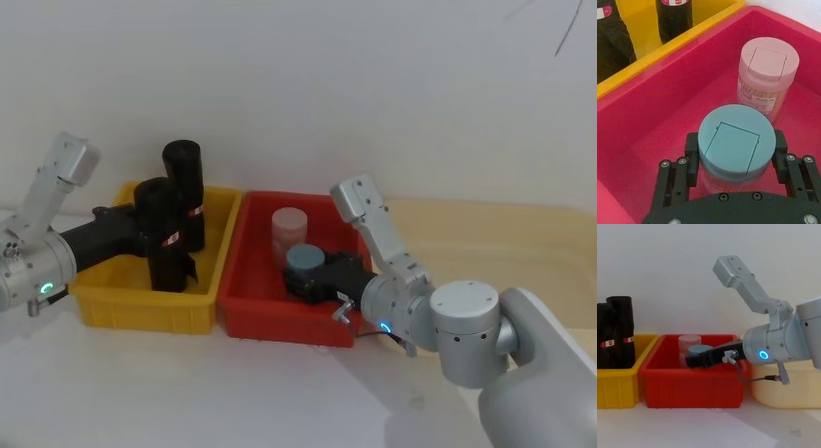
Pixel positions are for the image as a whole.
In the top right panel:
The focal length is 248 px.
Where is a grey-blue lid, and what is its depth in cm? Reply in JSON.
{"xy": [736, 145], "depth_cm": 14.9}
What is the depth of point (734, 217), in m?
0.091
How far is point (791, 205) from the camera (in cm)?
9.5
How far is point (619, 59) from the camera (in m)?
0.250
